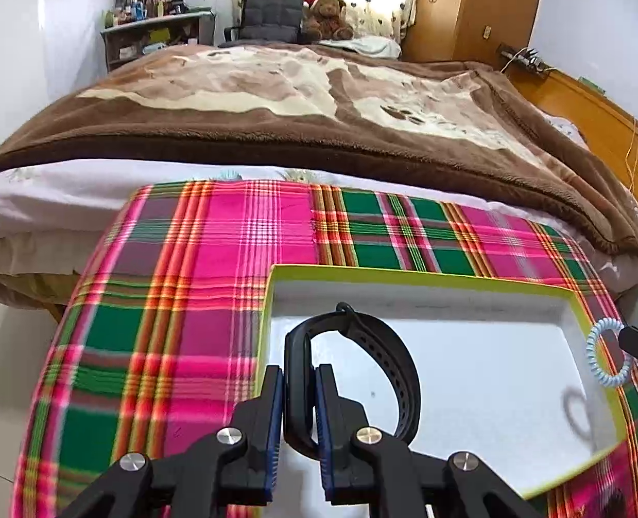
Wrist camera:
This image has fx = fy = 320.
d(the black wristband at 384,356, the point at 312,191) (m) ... 0.215
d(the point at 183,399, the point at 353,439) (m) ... 0.124
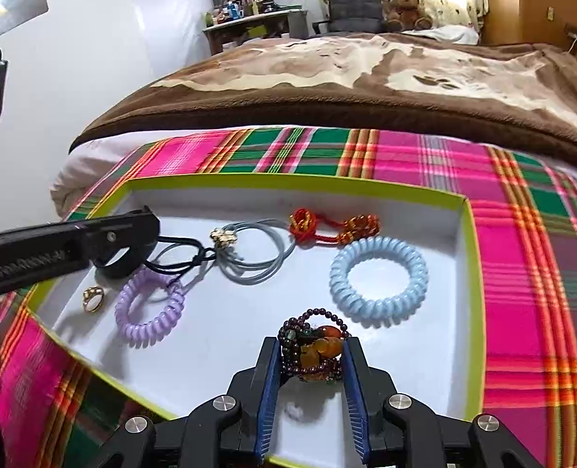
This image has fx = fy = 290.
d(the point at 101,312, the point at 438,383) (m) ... 0.214
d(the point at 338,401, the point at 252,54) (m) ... 1.285
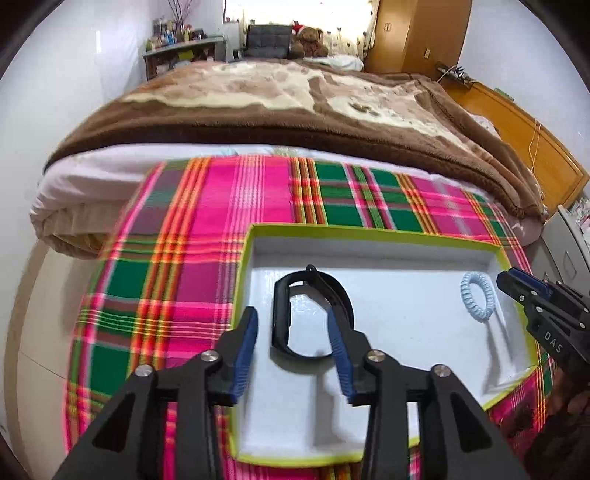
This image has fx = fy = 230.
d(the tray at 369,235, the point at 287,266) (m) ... 0.069
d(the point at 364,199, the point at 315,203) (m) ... 0.059
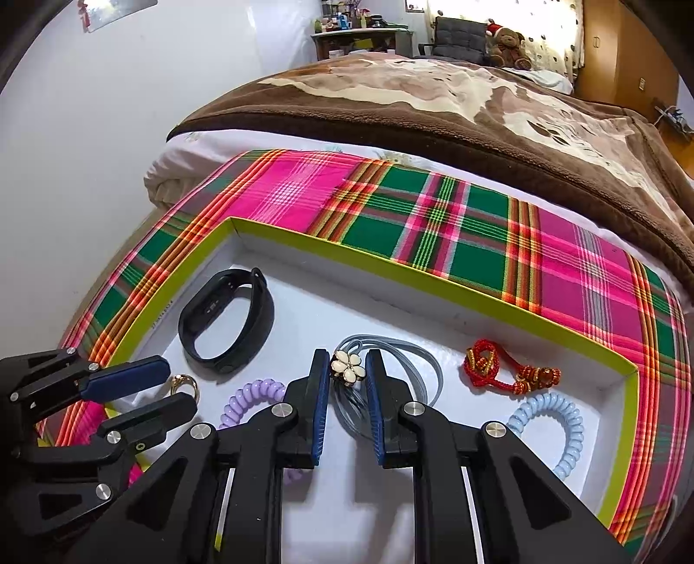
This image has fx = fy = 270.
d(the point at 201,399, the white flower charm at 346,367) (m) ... 0.088
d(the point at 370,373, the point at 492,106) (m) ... 0.849
